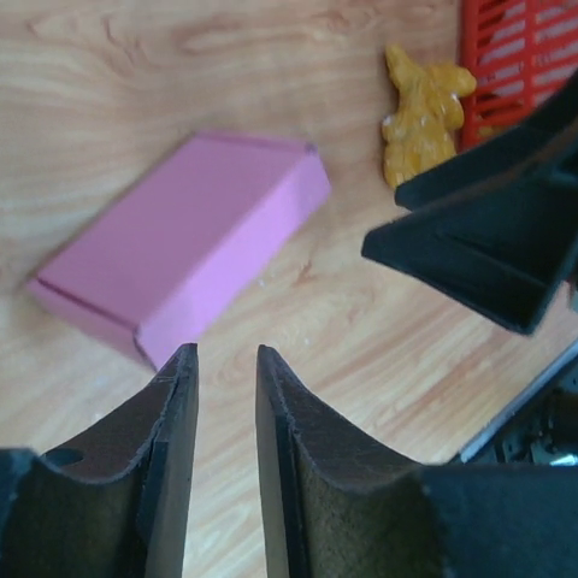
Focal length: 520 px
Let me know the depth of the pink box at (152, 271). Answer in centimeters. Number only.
21.6

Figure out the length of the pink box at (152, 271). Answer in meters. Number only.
0.132

